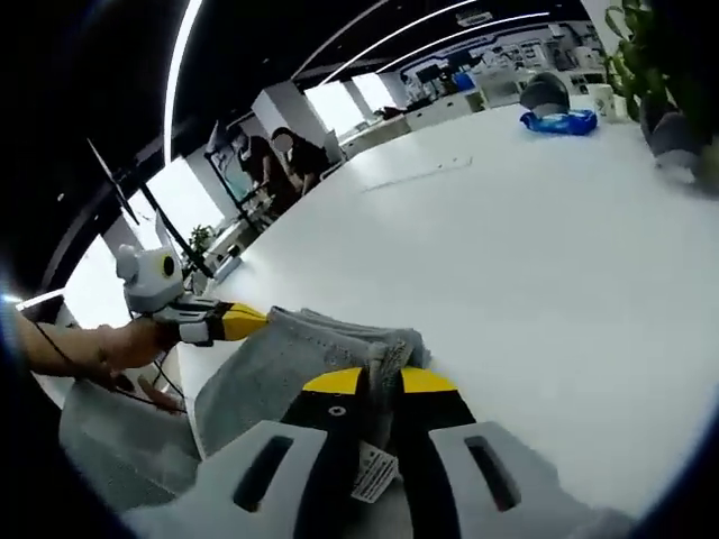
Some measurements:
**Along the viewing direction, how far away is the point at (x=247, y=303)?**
38.6 cm

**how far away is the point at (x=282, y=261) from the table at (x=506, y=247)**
40.1 cm

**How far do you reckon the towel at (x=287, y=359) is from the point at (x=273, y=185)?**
227.7 cm

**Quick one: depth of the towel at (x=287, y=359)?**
16.8 cm

